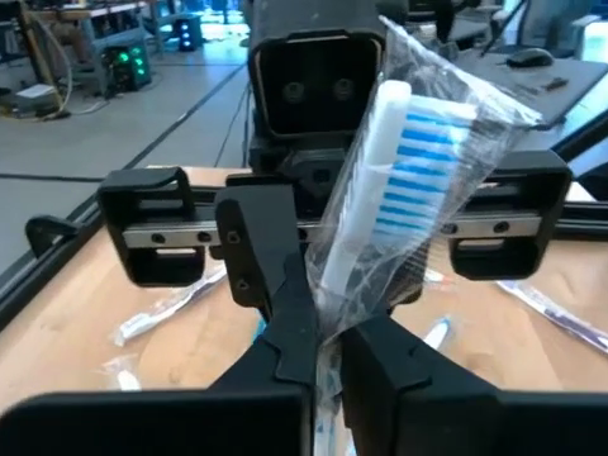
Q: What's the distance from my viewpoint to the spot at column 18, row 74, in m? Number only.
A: 4.03
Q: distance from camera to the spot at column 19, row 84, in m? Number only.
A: 3.92
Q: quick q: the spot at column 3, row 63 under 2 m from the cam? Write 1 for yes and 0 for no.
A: 0
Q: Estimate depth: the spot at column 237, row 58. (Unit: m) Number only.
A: 5.10
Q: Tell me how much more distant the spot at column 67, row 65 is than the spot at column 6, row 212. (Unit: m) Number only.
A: 1.67
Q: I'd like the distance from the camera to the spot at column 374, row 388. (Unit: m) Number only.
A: 0.07
